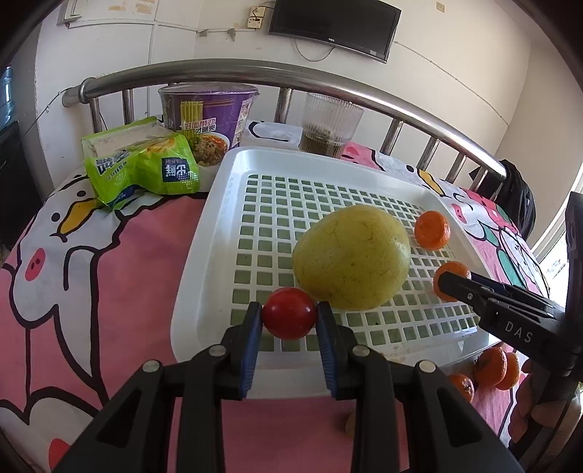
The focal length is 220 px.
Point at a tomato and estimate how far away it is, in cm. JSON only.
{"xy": [288, 314], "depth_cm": 11.2}
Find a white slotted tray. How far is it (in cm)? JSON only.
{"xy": [266, 197], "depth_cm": 22.4}
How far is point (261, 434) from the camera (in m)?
0.095
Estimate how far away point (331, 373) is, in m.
0.076
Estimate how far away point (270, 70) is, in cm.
36.1
